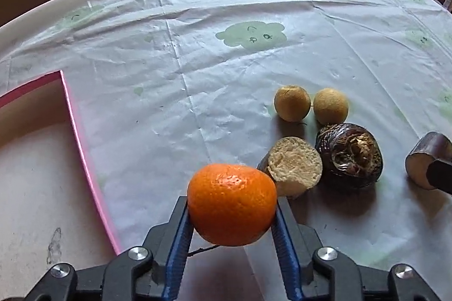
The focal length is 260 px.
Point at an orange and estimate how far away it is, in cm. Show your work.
Pixel: (231, 200)
Edges: (187, 202), (275, 208)
Size in pixels = √((275 - 187)² + (208 - 202)²) = 88 px
Actual size ≈ 3.6 cm
Depth = focal length × actual size / size in pixels = 260 × 3.6 / 88 = 10.6 cm
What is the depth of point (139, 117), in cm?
17.5
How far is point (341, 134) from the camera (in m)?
0.151
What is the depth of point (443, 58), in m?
0.258
